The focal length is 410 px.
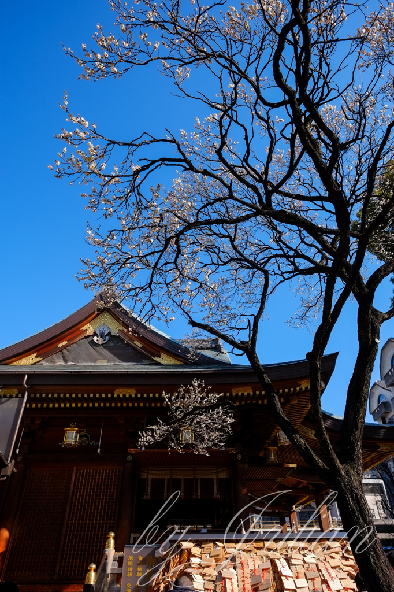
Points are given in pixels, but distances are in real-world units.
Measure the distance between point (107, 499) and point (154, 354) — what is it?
11.8 ft

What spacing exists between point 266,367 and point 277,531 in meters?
3.02

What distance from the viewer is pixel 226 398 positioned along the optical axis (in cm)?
914

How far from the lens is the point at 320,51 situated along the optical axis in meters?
6.07

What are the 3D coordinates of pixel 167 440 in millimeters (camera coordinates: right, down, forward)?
(-660, 3262, 9375)

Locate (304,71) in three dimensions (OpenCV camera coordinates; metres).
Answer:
(1.39, -2.90, 5.36)

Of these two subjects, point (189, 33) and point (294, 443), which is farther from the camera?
point (189, 33)

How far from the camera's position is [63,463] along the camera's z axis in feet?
31.1

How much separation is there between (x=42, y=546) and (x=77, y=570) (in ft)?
3.02

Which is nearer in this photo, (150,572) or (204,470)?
(150,572)

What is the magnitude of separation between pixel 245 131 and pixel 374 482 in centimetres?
3097

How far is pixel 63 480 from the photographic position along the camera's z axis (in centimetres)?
936

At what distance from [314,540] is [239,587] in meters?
1.47

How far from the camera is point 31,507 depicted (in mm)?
9102

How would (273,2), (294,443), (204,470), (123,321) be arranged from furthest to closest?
(123,321) > (204,470) > (273,2) > (294,443)

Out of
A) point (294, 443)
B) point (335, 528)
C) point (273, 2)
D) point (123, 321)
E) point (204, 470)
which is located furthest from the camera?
point (123, 321)

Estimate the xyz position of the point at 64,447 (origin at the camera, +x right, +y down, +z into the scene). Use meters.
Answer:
(-3.03, 3.45, 9.47)

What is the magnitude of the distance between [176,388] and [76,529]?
3.63 metres

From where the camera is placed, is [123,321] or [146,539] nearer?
[146,539]

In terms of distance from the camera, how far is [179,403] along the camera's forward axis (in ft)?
28.9

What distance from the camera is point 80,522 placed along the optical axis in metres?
8.87

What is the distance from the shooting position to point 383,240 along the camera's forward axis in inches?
305

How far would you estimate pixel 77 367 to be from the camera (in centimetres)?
1036
